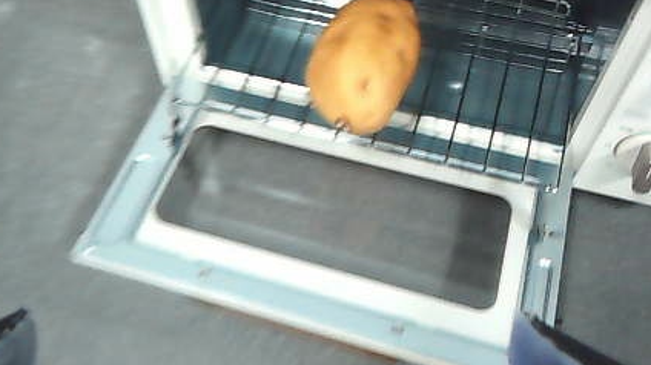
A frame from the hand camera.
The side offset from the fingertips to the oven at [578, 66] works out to twenty-one centimetres to the right.
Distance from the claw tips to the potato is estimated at twenty-eight centimetres.
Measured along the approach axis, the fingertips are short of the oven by thirty-seven centimetres.
